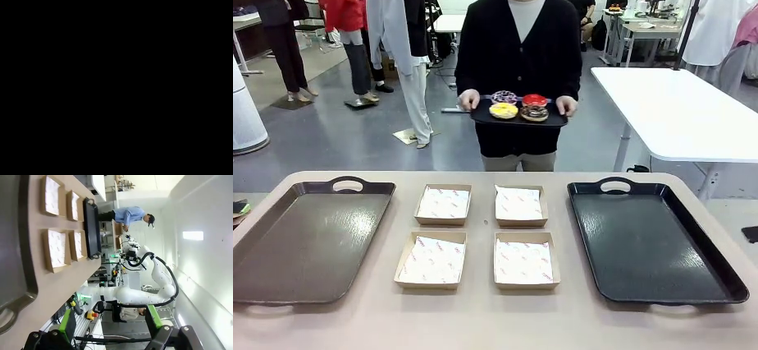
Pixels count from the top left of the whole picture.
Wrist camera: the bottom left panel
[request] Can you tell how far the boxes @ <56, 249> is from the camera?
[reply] The camera is 0.45m from the boxes @ <56, 249>.
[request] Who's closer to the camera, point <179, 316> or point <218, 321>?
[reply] It looks like point <218, 321> is nearer.
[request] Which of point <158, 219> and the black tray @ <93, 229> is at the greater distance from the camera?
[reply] Point <158, 219>, by depth.
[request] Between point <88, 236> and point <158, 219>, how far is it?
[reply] Just about 4.39m.
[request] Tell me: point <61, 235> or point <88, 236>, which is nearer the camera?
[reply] Point <61, 235>.
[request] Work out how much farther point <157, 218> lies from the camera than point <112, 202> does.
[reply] Just about 0.73m.
